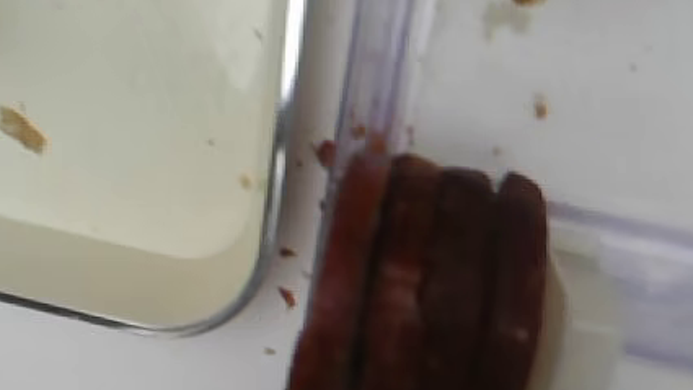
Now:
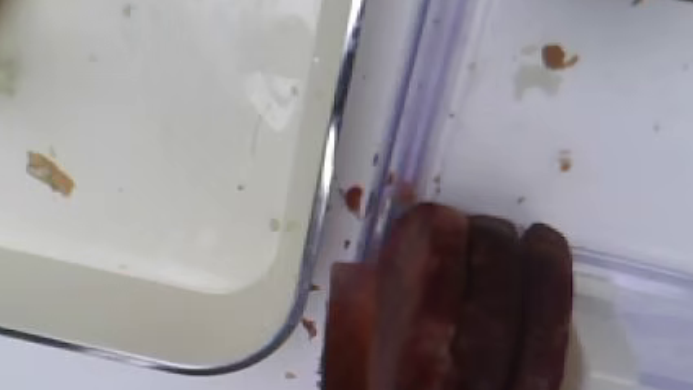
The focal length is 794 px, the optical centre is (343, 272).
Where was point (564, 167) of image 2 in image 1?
[540, 113]
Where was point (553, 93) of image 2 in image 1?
[523, 32]
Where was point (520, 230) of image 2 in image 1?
[496, 182]
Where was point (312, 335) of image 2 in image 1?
[290, 306]
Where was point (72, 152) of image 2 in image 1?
[39, 106]
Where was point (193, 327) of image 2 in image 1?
[157, 287]
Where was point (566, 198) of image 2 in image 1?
[543, 147]
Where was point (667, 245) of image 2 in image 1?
[654, 198]
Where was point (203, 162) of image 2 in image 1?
[168, 114]
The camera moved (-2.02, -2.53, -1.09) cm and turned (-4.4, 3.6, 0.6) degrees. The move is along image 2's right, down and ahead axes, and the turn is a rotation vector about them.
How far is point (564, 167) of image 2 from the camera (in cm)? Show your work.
In image 1: (540, 113)
Lens distortion: small
With the camera's turn undone = (540, 113) rotated by (4.4, -3.6, -0.6) degrees = (489, 49)
Shift in y = 49 − 167 = -118 px
Pixels from centre = 49 − 272 = -223 px
Depth = (focal length × move down − pixels from centre × move ahead) ÷ shift = (794 × (-2.53) − (-223) × (-1.09)) ÷ (-118) = (-2008.82 − 243.07) ÷ (-118) = -2251.89 ÷ (-118) = 19.1 cm
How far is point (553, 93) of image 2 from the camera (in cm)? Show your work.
In image 1: (523, 32)
Lens distortion: small
With the camera's turn undone = (523, 32) rotated by (4.4, -3.6, -0.6) degrees = (472, -35)
Shift in y = -35 − 93 = -128 px
Pixels from centre = -35 − 272 = -307 px
Depth = (focal length × move down − pixels from centre × move ahead) ÷ shift = (794 × (-2.53) − (-307) × (-1.09)) ÷ (-128) = (-2008.82 − 334.63) ÷ (-128) = -2343.45 ÷ (-128) = 18.3 cm
